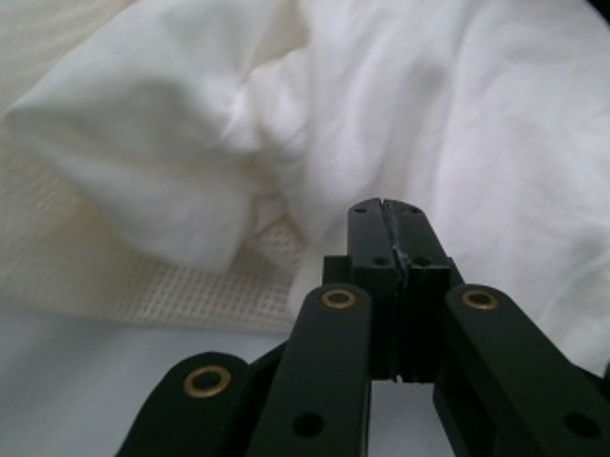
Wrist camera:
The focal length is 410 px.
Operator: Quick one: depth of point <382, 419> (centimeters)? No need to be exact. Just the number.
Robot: 19
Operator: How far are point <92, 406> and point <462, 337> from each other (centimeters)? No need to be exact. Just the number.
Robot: 16
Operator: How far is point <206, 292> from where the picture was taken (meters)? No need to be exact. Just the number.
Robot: 0.19
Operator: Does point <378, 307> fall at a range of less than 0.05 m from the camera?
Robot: no
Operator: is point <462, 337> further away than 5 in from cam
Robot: no
